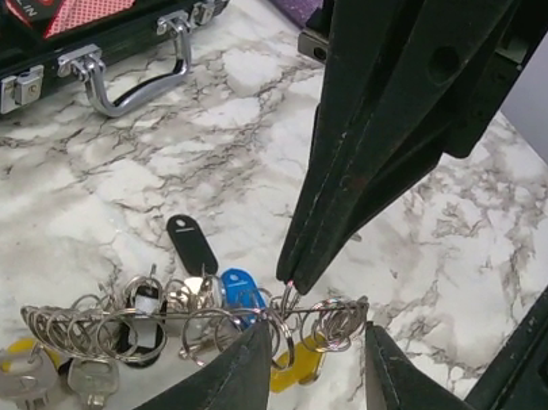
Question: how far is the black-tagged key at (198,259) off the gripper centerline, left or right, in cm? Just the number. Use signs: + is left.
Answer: +8.1

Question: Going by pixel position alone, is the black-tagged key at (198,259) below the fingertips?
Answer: no

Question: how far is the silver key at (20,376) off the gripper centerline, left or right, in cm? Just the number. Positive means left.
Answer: +13.7

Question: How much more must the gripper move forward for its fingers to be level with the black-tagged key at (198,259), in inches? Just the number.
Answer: 5.4

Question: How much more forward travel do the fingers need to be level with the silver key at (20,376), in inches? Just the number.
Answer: 1.4

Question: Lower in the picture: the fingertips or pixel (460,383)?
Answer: pixel (460,383)

